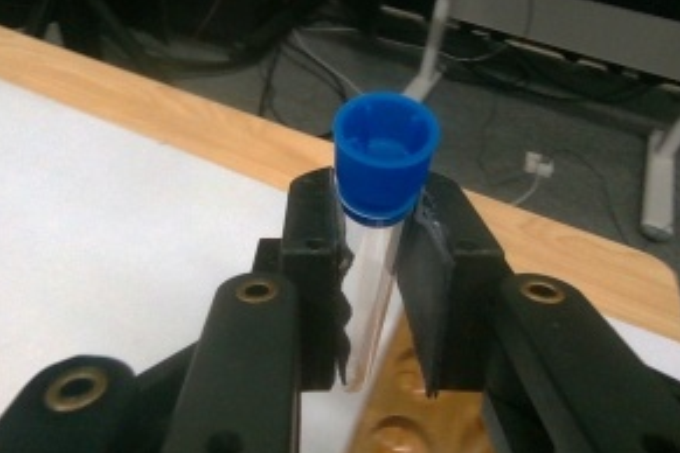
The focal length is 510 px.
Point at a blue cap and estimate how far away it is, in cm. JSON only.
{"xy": [393, 127], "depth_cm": 7.9}
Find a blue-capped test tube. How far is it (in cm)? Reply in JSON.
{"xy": [365, 141], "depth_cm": 8.0}
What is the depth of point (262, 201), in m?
0.373
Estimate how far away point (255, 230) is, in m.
0.351
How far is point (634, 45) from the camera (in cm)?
141.0
